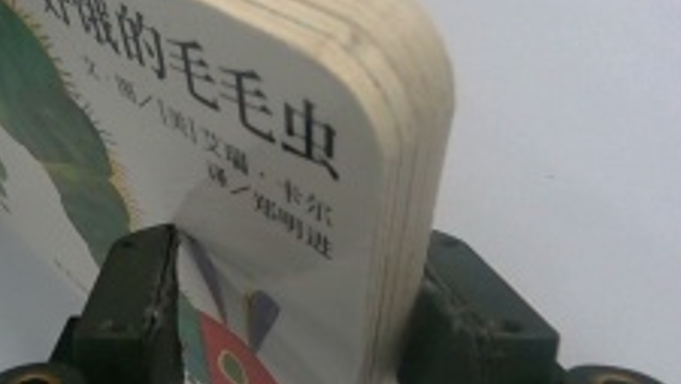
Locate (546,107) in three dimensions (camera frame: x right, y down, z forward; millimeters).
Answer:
(76, -32, 271)

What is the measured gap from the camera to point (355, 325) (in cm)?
7.9

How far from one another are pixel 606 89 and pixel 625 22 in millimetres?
46

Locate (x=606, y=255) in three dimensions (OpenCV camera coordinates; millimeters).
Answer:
(82, 21, 224)

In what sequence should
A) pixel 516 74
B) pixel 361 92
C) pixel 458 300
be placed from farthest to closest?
pixel 516 74 → pixel 458 300 → pixel 361 92

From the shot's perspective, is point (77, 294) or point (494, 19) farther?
point (494, 19)

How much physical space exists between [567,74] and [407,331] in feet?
0.728

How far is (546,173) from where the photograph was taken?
0.809 feet

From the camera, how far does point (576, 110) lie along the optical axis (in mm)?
269

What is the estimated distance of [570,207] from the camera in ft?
0.777

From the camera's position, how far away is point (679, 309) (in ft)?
0.692

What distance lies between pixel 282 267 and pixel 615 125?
21.3 centimetres

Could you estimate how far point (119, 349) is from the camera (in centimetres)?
6.7

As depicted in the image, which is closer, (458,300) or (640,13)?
(458,300)

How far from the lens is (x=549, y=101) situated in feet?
0.893

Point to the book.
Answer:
(192,74)

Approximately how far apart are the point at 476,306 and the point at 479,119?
19.4cm

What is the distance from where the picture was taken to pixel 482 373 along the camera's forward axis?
7.3cm
